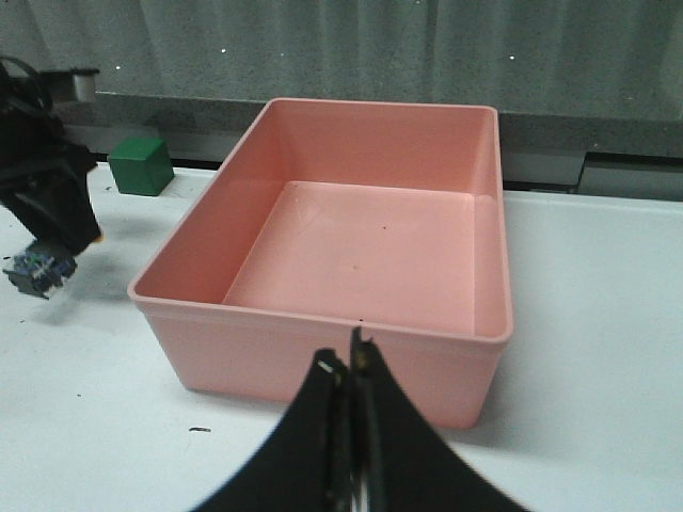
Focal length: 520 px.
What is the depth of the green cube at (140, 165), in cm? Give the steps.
Physical size ≈ 6.6 cm
Edge pixels: (140, 138), (140, 194)
Size in pixels = 194 - 138 = 56 px
Depth = focal length · physical size / size in pixels = 520 · 6.6 / 56 = 61.3 cm
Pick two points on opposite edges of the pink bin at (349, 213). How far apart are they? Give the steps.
Physical size ≈ 23.9 cm
Edge pixels: (156, 254), (507, 268)
Size in pixels = √((507 - 156)² + (268 - 254)²) = 351 px
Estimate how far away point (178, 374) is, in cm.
38.6
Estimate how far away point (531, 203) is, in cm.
57.8
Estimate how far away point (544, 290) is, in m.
0.470
